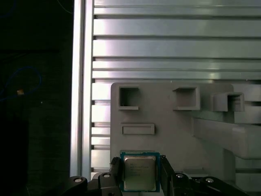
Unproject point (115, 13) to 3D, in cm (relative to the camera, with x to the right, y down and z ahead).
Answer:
(-2.9, -16.1, 29.9)

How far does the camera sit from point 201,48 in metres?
0.294

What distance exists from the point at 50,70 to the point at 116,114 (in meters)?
1.062

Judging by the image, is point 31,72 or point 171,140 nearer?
point 171,140

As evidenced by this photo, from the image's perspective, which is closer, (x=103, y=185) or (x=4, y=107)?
(x=103, y=185)

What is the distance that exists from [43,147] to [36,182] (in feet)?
0.805

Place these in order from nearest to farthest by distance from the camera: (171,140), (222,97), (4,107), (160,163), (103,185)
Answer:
(103,185)
(160,163)
(222,97)
(171,140)
(4,107)

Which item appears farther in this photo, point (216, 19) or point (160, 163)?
point (216, 19)

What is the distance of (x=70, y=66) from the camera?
1.156 metres

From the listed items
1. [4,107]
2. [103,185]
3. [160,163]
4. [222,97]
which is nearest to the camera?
[103,185]

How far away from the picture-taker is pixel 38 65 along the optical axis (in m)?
1.158

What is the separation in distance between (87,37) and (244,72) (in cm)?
29.5

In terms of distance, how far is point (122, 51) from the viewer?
29.6 centimetres

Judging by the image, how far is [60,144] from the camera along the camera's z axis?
3.705 ft

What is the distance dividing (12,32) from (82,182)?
4.823 ft

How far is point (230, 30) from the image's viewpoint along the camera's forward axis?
0.295 meters

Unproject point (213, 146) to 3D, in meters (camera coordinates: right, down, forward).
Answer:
(0.145, 0.082, 0.280)

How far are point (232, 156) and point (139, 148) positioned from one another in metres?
0.163

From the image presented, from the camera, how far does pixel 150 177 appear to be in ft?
0.461

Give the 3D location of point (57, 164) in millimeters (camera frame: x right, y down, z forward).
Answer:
(-512, 454, 1122)

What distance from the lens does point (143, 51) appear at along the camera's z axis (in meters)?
0.295

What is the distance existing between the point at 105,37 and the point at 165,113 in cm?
17.8

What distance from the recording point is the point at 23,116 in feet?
3.723
